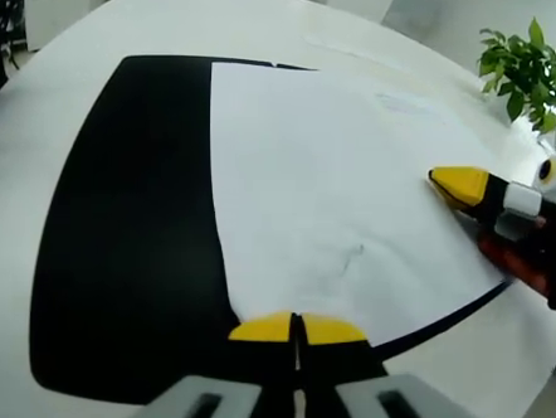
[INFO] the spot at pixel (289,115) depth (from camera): 8.9 inches.
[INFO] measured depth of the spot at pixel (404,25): 96.9 inches.
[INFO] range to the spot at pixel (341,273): 5.7 inches.
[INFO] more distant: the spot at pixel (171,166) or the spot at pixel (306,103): The spot at pixel (306,103).
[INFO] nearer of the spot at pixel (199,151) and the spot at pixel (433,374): The spot at pixel (433,374).
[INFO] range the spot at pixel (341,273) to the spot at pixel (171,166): 5.0 inches.
